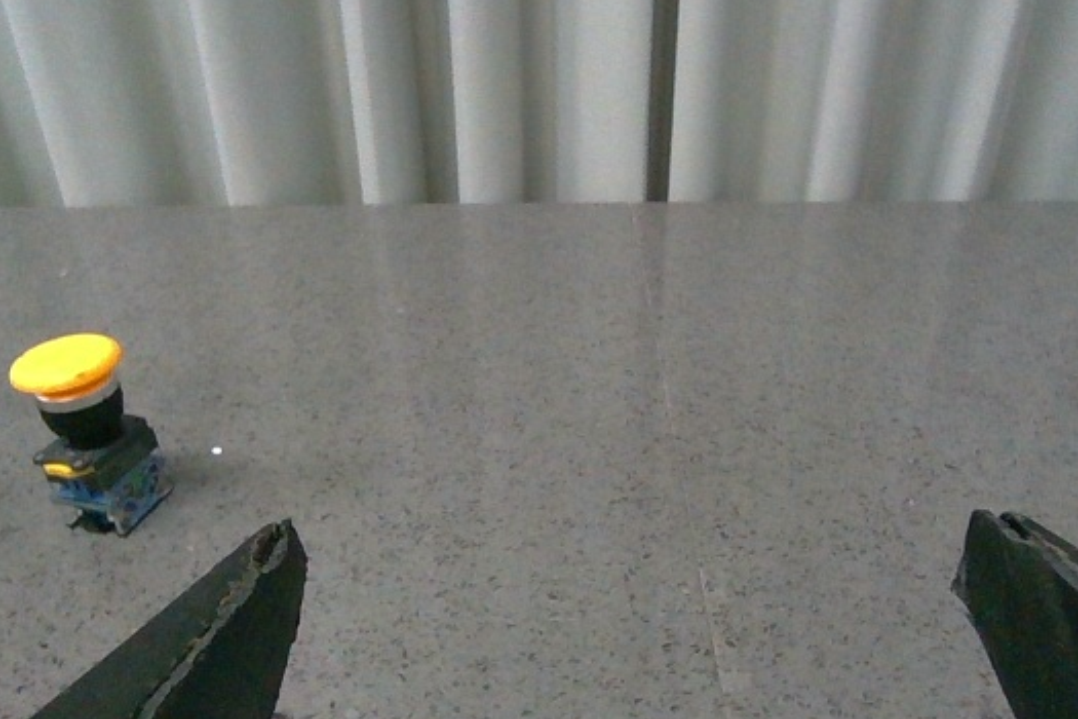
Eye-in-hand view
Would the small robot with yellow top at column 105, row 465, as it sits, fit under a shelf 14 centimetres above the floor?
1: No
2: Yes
2

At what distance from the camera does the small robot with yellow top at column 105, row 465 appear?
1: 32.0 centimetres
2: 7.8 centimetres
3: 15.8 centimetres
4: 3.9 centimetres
1

